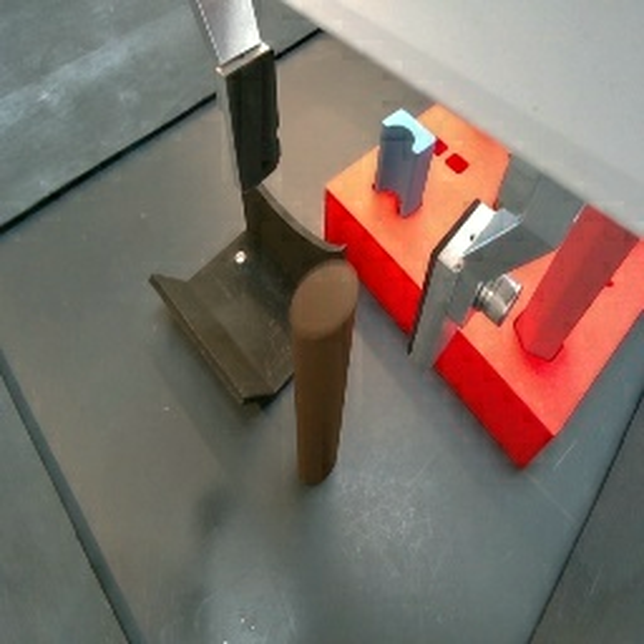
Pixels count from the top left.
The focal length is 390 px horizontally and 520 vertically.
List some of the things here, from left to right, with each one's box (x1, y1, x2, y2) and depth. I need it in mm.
black metal bracket: [151, 186, 345, 402]; 342 mm
brown cylindrical peg: [289, 259, 360, 486]; 169 mm
red block: [325, 106, 508, 332]; 314 mm
blue plastic peg: [375, 108, 435, 216]; 311 mm
red block: [435, 242, 644, 465]; 260 mm
red block: [516, 206, 639, 360]; 209 mm

